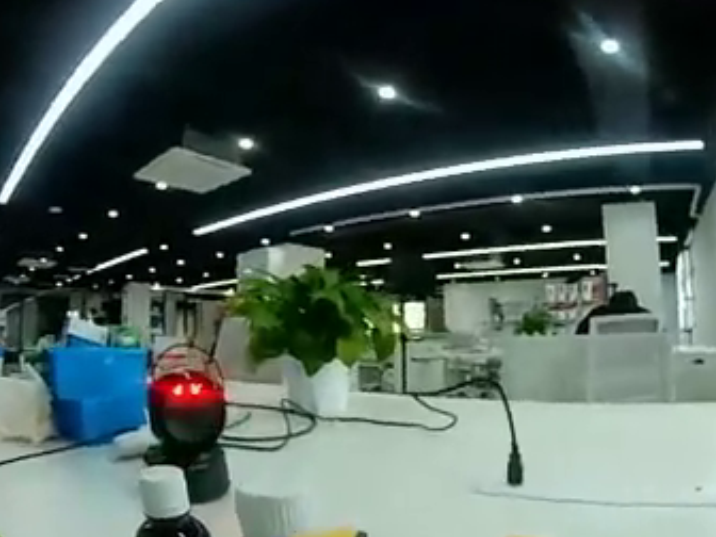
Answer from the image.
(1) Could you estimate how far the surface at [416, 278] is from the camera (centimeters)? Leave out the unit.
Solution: 532.7
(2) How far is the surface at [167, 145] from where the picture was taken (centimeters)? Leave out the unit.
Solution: 398.5
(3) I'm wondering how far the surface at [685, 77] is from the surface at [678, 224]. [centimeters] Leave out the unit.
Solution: 275.2
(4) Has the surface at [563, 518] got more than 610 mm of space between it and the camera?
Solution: No.
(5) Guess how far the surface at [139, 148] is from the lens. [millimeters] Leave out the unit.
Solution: 3975
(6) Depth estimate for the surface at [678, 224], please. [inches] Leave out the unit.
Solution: 180.9
